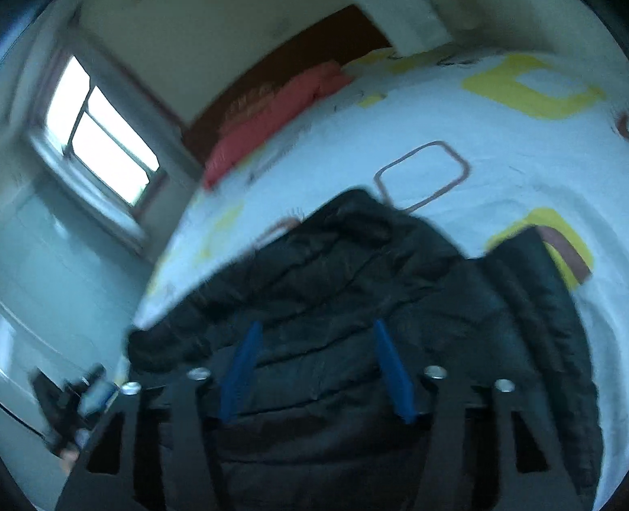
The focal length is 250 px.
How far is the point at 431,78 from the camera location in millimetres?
408

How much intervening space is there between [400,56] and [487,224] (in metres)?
0.980

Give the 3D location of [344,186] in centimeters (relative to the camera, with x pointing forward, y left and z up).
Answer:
(33.7, -4.2, 9.7)

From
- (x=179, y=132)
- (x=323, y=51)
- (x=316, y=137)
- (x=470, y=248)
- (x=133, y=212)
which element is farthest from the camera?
(x=133, y=212)

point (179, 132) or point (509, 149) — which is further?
point (179, 132)

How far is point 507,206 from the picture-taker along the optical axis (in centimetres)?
15.7

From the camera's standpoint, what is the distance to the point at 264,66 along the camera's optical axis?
1.112m

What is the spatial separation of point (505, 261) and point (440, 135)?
0.708 feet

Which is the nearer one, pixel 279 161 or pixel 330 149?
pixel 330 149

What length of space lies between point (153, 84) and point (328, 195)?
1.738m

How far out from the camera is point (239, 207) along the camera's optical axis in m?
0.610

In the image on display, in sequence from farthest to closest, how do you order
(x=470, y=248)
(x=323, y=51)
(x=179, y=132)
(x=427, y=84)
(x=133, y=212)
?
(x=133, y=212)
(x=179, y=132)
(x=323, y=51)
(x=427, y=84)
(x=470, y=248)

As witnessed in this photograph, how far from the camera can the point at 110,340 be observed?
145.8 centimetres

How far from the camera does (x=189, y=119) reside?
1.346m

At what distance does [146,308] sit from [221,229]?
1.478 feet

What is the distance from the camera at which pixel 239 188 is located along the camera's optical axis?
0.743 metres

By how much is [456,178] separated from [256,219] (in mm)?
369

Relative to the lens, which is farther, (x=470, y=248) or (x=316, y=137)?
(x=316, y=137)

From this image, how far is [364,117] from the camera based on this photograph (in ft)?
1.545

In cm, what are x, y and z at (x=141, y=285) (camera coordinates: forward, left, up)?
(195.7, 166.8, -26.9)

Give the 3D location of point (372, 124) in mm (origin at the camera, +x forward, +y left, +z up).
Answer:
(419, -109, 250)

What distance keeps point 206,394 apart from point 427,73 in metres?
0.703

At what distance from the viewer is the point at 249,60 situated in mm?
1130
